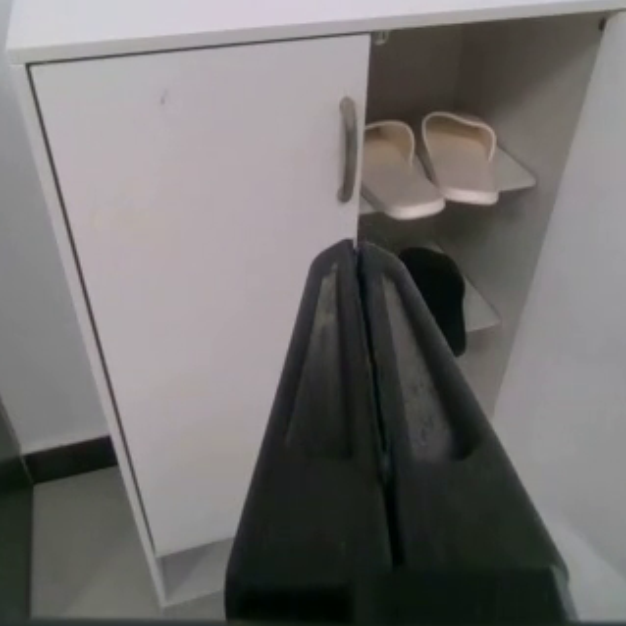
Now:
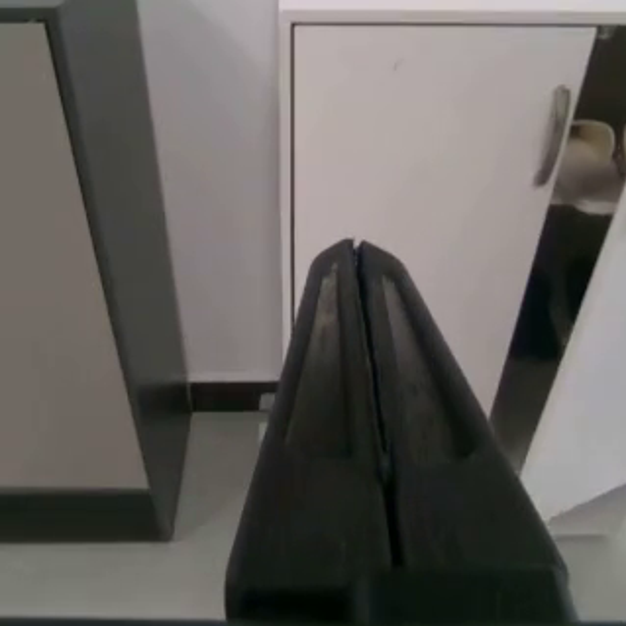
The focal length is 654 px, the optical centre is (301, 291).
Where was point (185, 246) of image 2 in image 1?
out of view
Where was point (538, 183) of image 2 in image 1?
[343, 199]
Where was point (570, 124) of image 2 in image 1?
[363, 133]
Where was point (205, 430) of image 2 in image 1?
[51, 503]
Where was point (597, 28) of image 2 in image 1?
[370, 34]
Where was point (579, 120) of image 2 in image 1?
[373, 124]
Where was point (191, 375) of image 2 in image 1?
[23, 447]
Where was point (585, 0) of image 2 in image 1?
[353, 8]
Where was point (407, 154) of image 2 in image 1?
[193, 190]
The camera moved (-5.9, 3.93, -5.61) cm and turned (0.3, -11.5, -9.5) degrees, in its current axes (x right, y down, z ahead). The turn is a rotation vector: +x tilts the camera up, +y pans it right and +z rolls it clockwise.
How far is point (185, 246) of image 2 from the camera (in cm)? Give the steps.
In image 1: out of view, so can't triangulate
Estimated depth ≈ 93.0 cm
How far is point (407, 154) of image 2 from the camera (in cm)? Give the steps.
In image 1: (193, 190)
Lens distortion: small
Corrected for the turn = (193, 190) rotated by (-0.3, 11.5, 9.5) degrees = (342, 189)
Disparity in x = 342 - 407 = -65 px
Pixels from centre = 342 - 301 = 41 px
Depth = (focal length × move right - pixels from centre × move ahead) / disparity = (654 × (-5.9) - 41 × (-5.61)) / (-65) = (-3858.6 - (-230.01)) / (-65) = -3628.59 / (-65) = 55.8 cm
